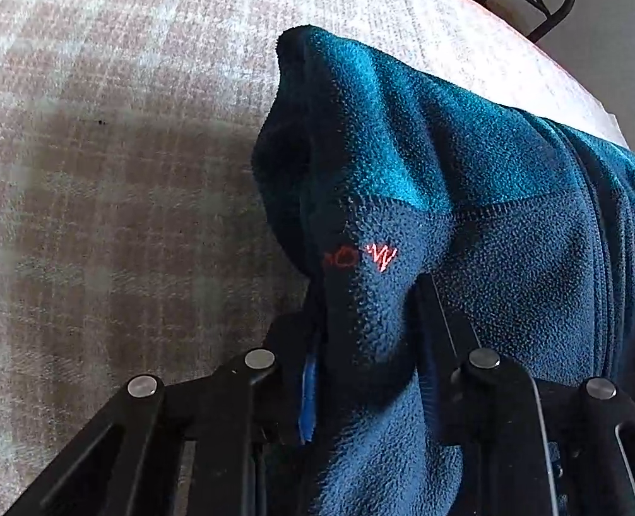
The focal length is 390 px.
Operator: Need the closer of the blue fleece jacket at pixel (x=468, y=204) and the pink plaid bed cover at pixel (x=52, y=90) to the camera.
1. the pink plaid bed cover
2. the blue fleece jacket
Robot: 2
Operator: Please determine how far apart the pink plaid bed cover at pixel (x=52, y=90) and the surface at (x=505, y=277) are.
1. 24 centimeters
2. 11 centimeters
Robot: 1
Operator: Which is at less depth: the surface at (x=96, y=316) or the surface at (x=248, y=379)?
1. the surface at (x=248, y=379)
2. the surface at (x=96, y=316)
Robot: 1
Operator: Is the surface at (x=293, y=422) at less than 20 centimeters from the camera?
1. Yes
2. No
Robot: 1
Operator: Range to the surface at (x=69, y=222)?
1. 50 centimeters
2. 28 centimeters
3. 15 centimeters
Robot: 3
Operator: Under 30 centimeters from the camera, the surface at (x=505, y=277)?
1. No
2. Yes
Robot: 2
Operator: Estimate how far from the lens the surface at (x=606, y=0) is.
1. 137 centimeters
2. 90 centimeters
Robot: 2
Operator: Estimate depth: the surface at (x=617, y=55).
1. 92 centimeters
2. 139 centimeters
Robot: 1
